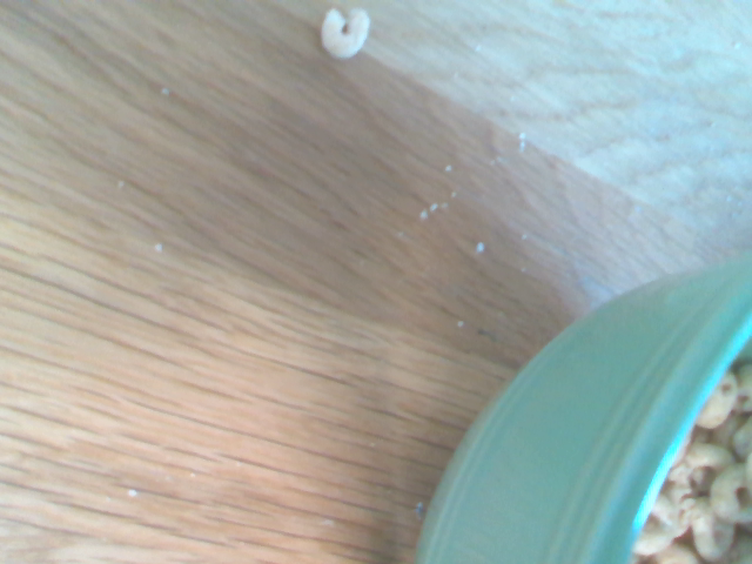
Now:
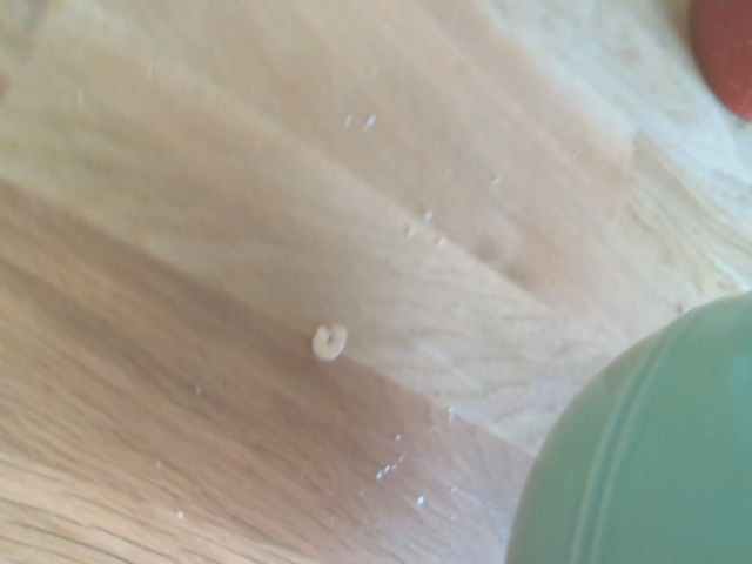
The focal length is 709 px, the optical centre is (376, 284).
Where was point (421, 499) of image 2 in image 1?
[481, 246]
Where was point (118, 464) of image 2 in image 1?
[65, 182]
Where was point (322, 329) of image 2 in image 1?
[333, 14]
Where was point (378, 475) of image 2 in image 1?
[423, 214]
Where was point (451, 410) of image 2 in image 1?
[523, 137]
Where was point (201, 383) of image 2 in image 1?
[170, 84]
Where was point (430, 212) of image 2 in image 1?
out of view
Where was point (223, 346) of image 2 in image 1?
[198, 35]
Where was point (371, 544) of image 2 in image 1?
[416, 295]
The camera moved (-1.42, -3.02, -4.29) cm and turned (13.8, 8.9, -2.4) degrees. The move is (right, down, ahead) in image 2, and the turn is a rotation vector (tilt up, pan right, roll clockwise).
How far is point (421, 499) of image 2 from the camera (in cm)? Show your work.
In image 1: (481, 246)
Lens distortion: small
Corrected for the turn = (481, 246) rotated by (-13.8, -8.9, 2.4) degrees = (368, 420)
Parallax in y = 420 − 499 = -79 px
Pixels from centre = 420 − 284 = 136 px
Depth = (focal length × move down − pixels from centre × move ahead) ÷ parallax = (709 × (-3.02) − 136 × (-4.29)) ÷ (-79) = (-2141.18 − (-583.44)) ÷ (-79) = -1557.74 ÷ (-79) = 19.7 cm
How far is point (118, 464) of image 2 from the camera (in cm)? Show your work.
In image 1: (65, 182)
Lens distortion: small
Corrected for the turn = (65, 182) rotated by (-13.8, -8.9, 2.4) degrees = (-73, 336)
Parallax in x = -73 − 118 = -191 px
Pixels from centre = -73 − 376 = -449 px
Depth = (focal length × move right − pixels from centre × move ahead) ÷ parallax = (709 × (-1.42) − (-449) × (-4.29)) ÷ (-191) = (-1006.78 − 1926.21) ÷ (-191) = -2932.99 ÷ (-191) = 15.4 cm
